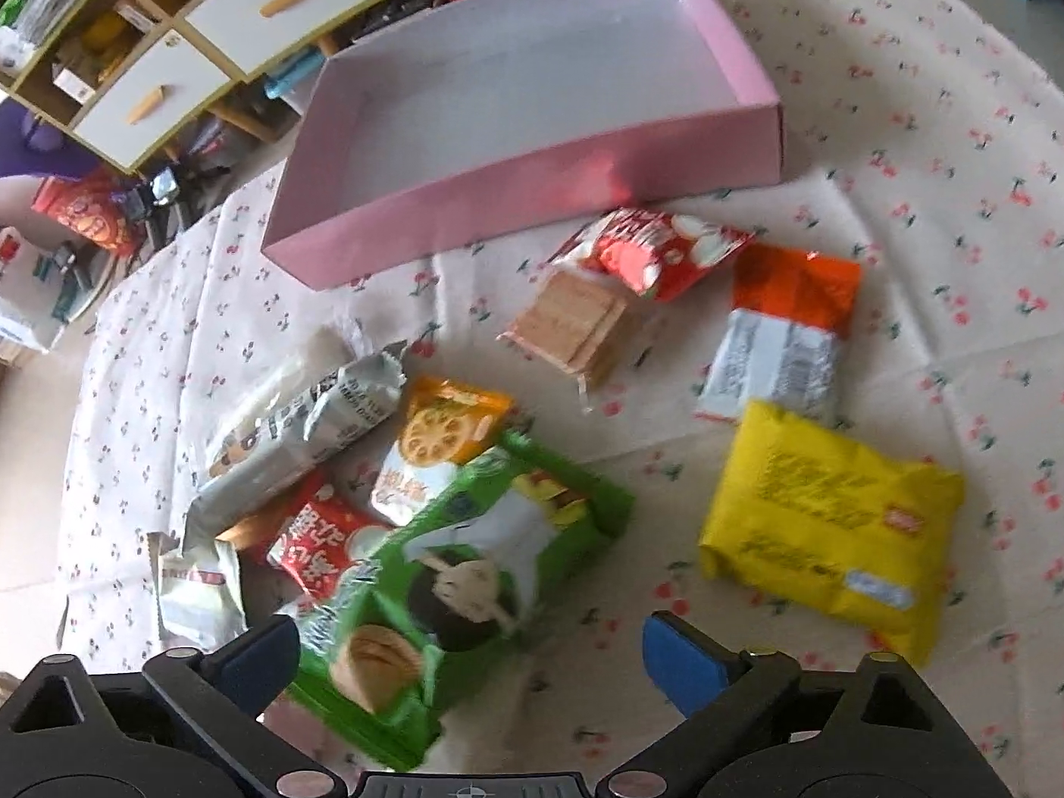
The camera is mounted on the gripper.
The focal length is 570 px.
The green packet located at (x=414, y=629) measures five centimetres across.
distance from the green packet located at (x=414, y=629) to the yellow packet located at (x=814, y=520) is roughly twelve centimetres
